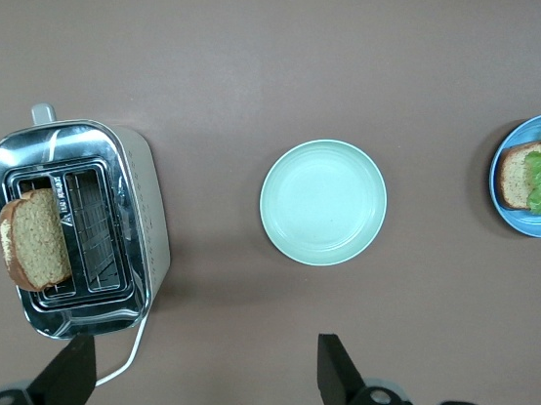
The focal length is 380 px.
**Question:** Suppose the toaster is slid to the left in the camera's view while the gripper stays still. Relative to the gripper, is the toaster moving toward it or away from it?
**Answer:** Away from it.

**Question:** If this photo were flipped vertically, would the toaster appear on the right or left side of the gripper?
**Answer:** Left.

